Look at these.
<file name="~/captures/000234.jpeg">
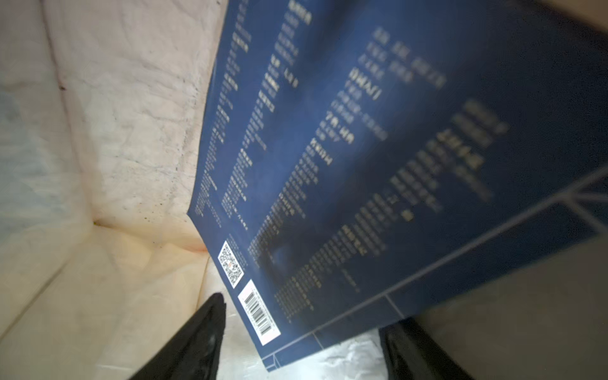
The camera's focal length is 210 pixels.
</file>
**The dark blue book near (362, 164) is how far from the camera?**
7.1 cm

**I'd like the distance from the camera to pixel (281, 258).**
10.8 cm

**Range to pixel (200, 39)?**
10.3 cm

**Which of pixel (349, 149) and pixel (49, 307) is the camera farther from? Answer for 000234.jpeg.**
Pixel (49, 307)

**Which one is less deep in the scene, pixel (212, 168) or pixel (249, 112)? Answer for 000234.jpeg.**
Pixel (249, 112)

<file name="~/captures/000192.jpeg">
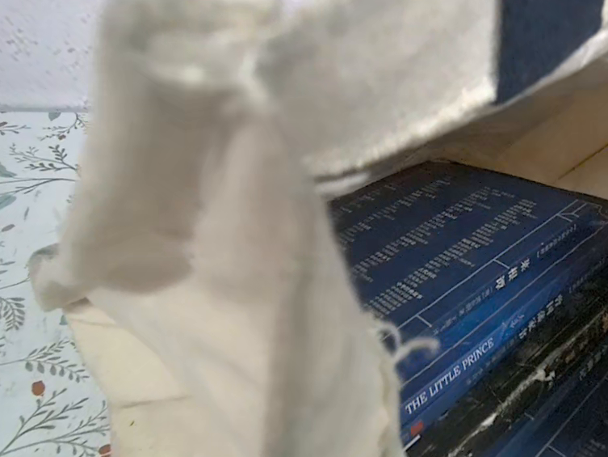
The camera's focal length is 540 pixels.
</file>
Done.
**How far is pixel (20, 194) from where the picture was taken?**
47.8 cm

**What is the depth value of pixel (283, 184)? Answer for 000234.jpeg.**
9.6 cm

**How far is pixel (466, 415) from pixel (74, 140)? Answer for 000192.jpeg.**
43.6 cm

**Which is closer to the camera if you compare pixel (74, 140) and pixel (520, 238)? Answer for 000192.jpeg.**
Pixel (520, 238)

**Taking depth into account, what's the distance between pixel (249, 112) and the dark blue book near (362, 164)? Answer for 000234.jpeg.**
5.7 cm

